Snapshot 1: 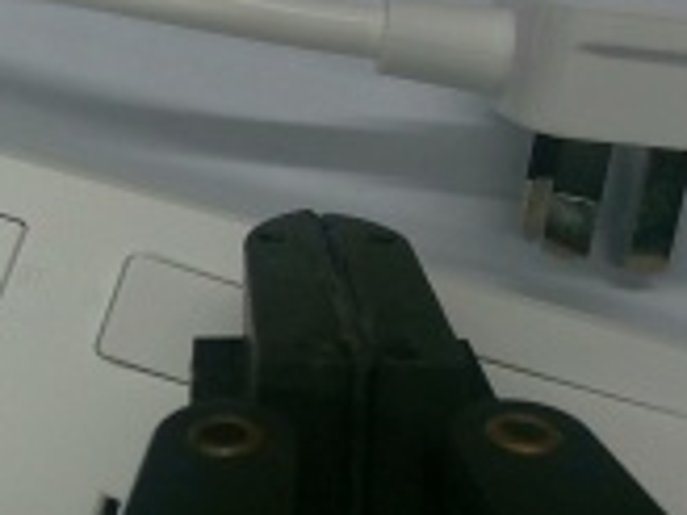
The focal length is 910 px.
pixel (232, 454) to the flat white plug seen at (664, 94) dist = 7 centimetres
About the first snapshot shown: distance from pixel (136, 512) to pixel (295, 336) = 2 centimetres
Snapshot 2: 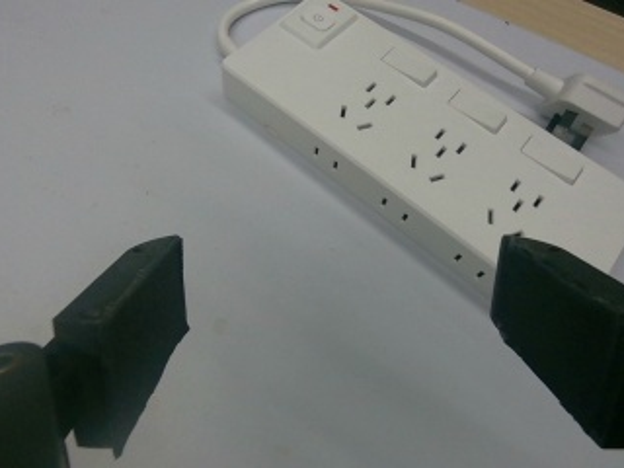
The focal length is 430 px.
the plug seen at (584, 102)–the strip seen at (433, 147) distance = 8 centimetres
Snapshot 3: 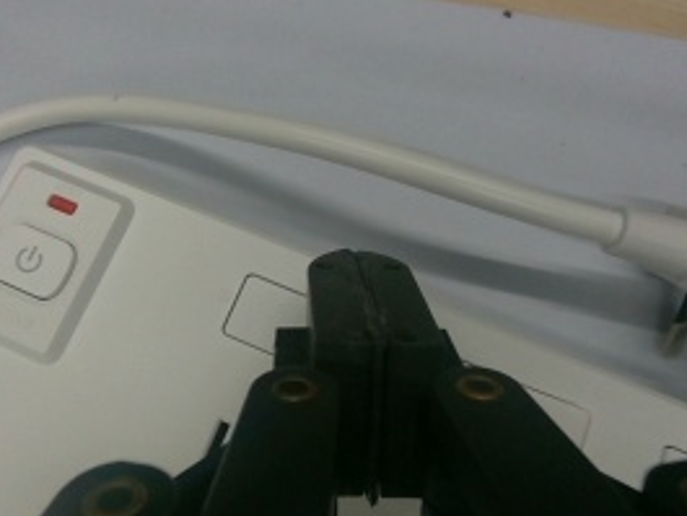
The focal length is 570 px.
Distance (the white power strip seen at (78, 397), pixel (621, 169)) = 14 centimetres
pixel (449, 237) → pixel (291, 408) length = 9 centimetres
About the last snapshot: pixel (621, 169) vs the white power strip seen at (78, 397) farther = pixel (621, 169)
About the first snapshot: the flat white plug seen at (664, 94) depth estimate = 11 centimetres
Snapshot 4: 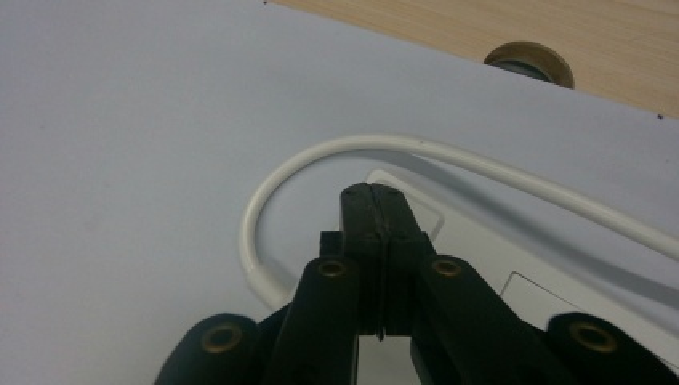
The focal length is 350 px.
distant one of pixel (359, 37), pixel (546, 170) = pixel (359, 37)
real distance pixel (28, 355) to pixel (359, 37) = 21 centimetres
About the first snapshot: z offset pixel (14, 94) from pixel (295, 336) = 7 centimetres
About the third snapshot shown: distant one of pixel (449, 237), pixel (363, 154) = pixel (449, 237)
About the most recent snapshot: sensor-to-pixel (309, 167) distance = 16 centimetres
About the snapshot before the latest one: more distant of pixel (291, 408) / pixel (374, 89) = pixel (374, 89)
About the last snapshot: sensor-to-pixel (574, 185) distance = 15 centimetres
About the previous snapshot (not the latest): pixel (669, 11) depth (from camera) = 19 centimetres
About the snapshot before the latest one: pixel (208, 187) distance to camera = 15 centimetres
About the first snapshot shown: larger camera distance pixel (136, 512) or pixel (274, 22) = pixel (274, 22)
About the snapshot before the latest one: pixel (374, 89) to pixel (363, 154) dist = 4 centimetres
